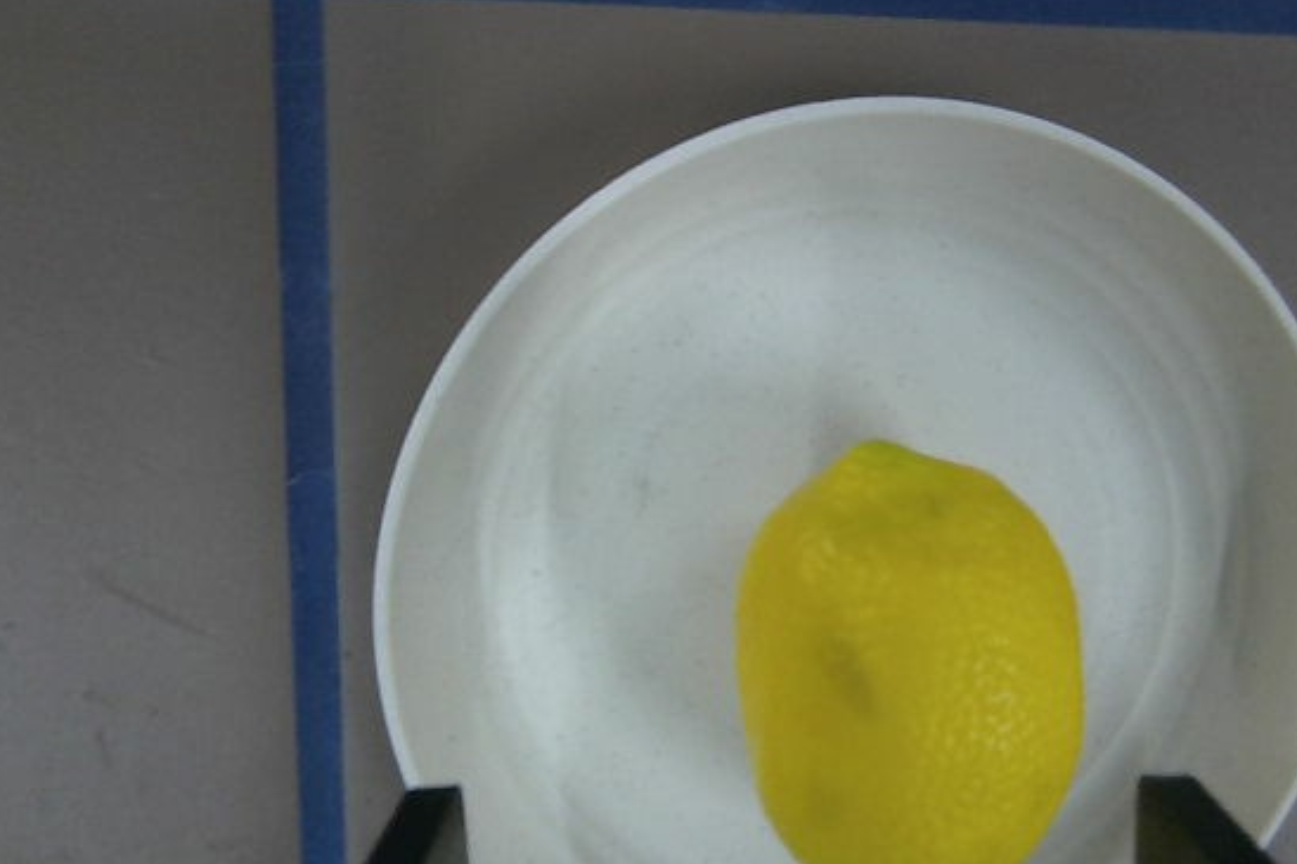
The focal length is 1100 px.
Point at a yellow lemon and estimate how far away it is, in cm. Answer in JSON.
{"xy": [907, 671], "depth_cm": 17.8}
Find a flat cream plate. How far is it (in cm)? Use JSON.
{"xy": [614, 555], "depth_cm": 23.4}
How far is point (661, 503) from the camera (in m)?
0.23
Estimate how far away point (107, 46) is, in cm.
21.5
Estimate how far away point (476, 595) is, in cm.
22.7
